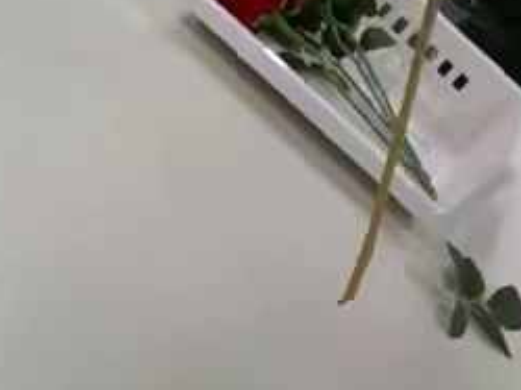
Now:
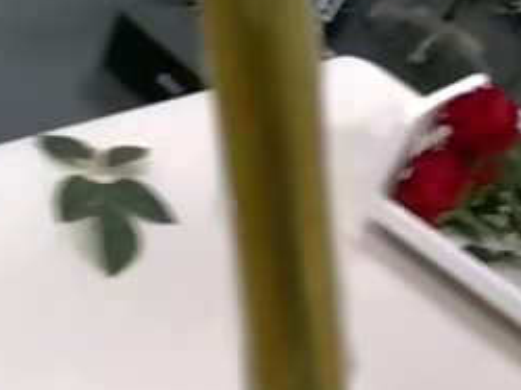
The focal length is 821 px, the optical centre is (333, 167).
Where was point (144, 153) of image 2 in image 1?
out of view
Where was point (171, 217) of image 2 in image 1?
out of view
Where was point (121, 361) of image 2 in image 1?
out of view
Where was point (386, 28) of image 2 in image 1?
out of view
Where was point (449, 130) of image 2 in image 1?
out of view
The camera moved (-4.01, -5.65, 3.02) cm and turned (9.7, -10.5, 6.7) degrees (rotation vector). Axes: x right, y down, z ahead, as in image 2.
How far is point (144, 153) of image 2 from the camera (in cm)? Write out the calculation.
Match in image 1: out of view, so can't triangulate
Estimated depth ≈ 70.3 cm
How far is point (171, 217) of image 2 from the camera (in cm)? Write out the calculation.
Match in image 1: out of view, so can't triangulate
Estimated depth ≈ 66.3 cm
